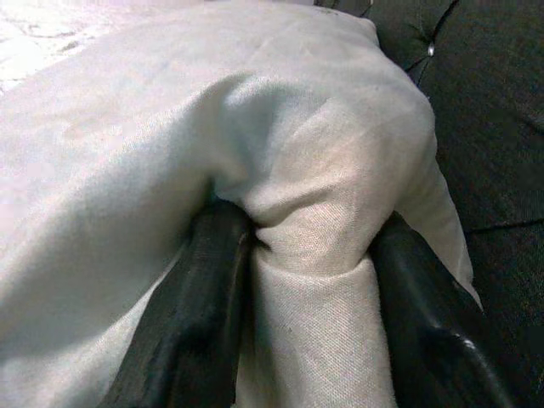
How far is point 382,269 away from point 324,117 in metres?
0.036

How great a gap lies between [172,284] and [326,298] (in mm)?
29

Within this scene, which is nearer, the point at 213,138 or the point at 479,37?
the point at 213,138

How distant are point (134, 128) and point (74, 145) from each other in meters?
0.032

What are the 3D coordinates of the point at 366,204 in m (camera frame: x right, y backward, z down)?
(0.020, -0.073, 0.001)

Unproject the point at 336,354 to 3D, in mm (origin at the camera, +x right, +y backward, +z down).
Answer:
(12, -64, 28)

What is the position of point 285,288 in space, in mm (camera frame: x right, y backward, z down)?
(2, -72, 18)

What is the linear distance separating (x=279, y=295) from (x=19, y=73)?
2.055ft

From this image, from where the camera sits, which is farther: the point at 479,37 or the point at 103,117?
the point at 479,37

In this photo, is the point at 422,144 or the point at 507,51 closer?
the point at 422,144

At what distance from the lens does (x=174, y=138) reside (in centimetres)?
7.4

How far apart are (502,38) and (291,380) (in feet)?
1.080

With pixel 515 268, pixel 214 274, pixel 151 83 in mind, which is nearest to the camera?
pixel 214 274

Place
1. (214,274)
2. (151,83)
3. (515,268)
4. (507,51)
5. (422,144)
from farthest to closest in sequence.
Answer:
1. (507,51)
2. (515,268)
3. (151,83)
4. (422,144)
5. (214,274)

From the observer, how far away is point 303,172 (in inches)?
3.18

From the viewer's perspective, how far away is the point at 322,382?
6.3cm

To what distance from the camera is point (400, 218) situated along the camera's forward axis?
78 mm

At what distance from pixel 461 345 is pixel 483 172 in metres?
0.262

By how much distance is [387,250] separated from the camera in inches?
2.84

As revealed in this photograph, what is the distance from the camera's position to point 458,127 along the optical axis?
31.5 cm

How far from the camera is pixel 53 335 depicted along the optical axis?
0.235 feet

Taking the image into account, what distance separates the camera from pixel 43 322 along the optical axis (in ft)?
0.232

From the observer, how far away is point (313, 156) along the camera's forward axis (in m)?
0.080
